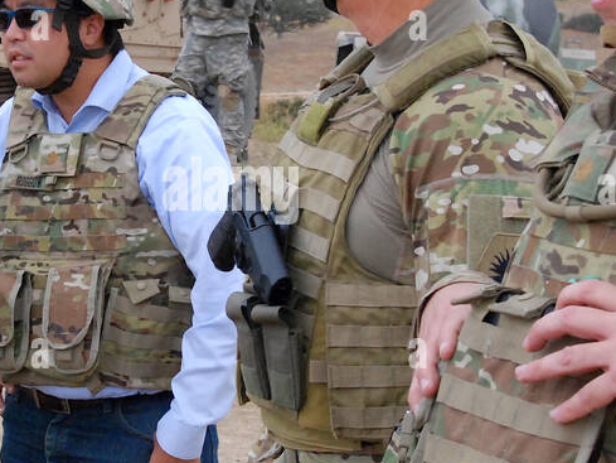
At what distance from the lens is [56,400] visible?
3618mm

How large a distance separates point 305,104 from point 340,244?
34 cm

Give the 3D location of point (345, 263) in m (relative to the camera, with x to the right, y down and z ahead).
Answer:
(0.06, 0.05, 2.56)

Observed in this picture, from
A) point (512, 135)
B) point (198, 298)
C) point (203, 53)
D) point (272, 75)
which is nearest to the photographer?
point (512, 135)

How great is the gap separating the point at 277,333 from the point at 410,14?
62 cm

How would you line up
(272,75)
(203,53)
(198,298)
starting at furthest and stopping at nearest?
(272,75), (203,53), (198,298)

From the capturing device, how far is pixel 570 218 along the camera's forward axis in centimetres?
188

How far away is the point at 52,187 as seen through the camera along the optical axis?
3.66m

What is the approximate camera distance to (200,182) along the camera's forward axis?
360cm

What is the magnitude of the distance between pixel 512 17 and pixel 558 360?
2.39m

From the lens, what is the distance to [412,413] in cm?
208

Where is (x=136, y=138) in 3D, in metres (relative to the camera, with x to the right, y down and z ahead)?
(-0.43, -0.23, 3.67)

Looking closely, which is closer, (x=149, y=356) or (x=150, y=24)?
(x=149, y=356)

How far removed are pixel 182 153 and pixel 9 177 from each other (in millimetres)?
455

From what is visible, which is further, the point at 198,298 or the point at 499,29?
the point at 198,298

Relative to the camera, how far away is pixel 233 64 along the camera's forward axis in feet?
45.7

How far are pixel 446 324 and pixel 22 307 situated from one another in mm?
1808

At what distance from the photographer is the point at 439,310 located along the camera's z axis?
2.04 metres

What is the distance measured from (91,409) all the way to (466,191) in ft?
5.08

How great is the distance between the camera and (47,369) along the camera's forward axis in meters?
3.51

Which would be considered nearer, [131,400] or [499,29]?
[499,29]

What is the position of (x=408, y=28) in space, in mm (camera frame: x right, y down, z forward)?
(180, -363, 2660)

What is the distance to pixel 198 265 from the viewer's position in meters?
3.57
